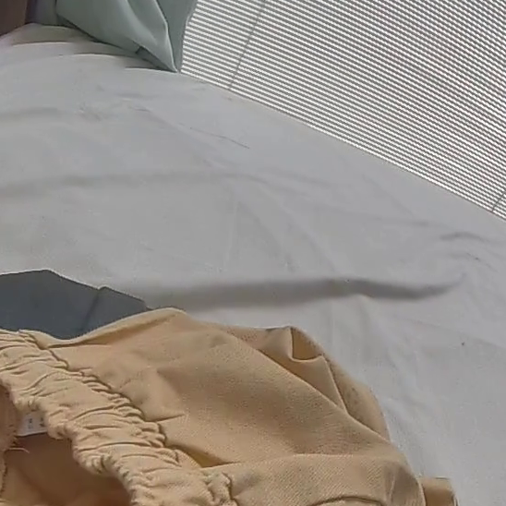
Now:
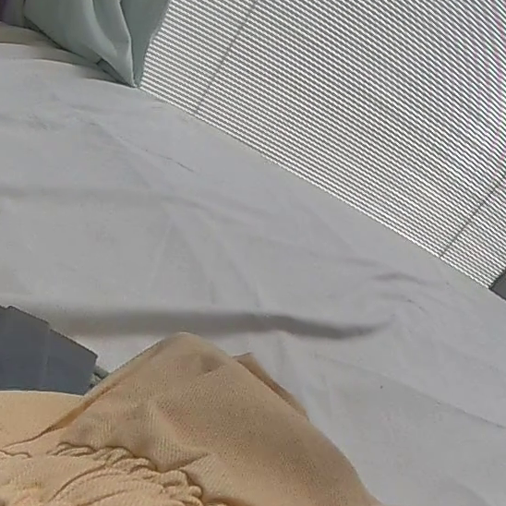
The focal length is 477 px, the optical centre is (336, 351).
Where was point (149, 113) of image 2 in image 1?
[194, 95]
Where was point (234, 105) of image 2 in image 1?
[277, 79]
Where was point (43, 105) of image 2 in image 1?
[93, 97]
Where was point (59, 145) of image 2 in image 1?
[116, 133]
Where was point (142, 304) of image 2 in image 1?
[225, 277]
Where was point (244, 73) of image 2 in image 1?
[283, 46]
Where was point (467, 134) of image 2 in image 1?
out of view
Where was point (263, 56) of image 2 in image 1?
[301, 27]
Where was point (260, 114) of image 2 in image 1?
[304, 86]
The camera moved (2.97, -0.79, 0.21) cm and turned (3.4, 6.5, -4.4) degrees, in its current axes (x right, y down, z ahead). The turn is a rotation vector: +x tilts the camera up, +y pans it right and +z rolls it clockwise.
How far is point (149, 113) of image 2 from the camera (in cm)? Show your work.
In image 1: (194, 95)
Lens distortion: too large to triangulate
Depth by eye ≈ 81.3 cm
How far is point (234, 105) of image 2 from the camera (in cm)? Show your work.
In image 1: (277, 79)
Lens distortion: too large to triangulate
Depth by eye ≈ 102.6 cm
